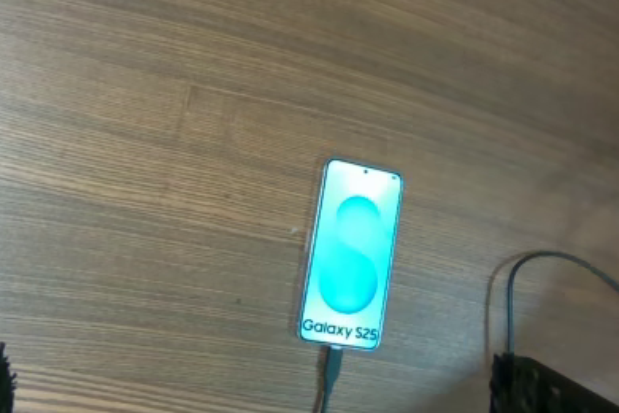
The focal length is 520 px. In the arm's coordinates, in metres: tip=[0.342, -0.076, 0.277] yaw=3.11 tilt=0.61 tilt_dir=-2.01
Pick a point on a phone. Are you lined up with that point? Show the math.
Phone: at (353, 235)
Spot straight below the gripper: (149, 282)
Gap right in the image ≈ 0.160 m
Gap up in the image ≈ 0.037 m
Image right, in the arm's axes = (cos(yaw), sin(yaw)) = (cos(3.11), sin(3.11)) = (-1.000, 0.032)
Image up, in the arm's axes = (-sin(yaw), cos(yaw)) = (-0.032, -1.000)
Move = gap right × image right + gap up × image up = 0.160 × (-1.000, 0.032) + 0.037 × (-0.032, -1.000) = (-0.161, -0.032) m
Goal = tip + move = (0.342, -0.076) + (-0.161, -0.032) = (0.181, -0.108) m
Length of the move = √((-0.161)² + (-0.032)²) = 0.164 m
Lined up (within 0.02 m)? 0.164 ≥ 0.02, so no
